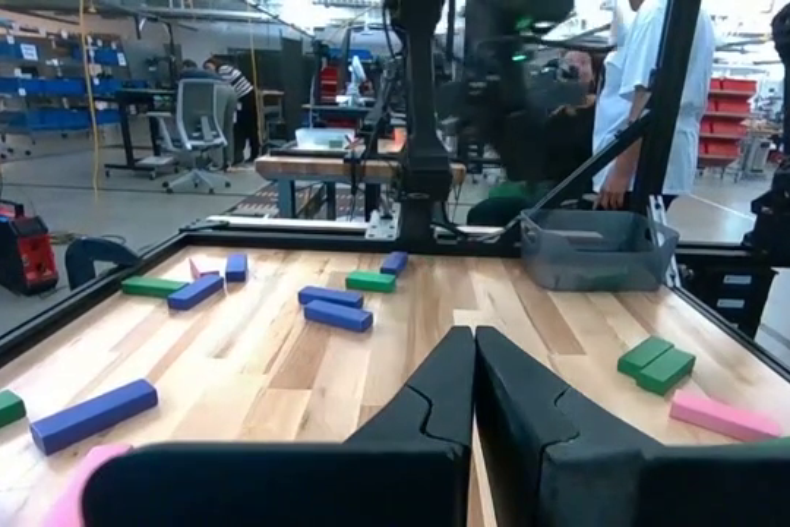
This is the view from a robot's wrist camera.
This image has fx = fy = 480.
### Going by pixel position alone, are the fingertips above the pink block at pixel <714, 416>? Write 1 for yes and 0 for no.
1

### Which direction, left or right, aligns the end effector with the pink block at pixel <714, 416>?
right

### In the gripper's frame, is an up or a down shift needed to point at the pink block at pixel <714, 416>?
down

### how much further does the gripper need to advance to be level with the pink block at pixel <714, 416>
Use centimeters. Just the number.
22.0

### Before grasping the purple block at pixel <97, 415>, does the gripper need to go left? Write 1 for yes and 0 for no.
1

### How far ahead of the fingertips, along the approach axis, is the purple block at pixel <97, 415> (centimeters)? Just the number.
18.8

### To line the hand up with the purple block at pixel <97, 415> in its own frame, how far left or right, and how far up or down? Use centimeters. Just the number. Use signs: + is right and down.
(-25.6, 16.3)

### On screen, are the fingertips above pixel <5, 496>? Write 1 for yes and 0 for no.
1

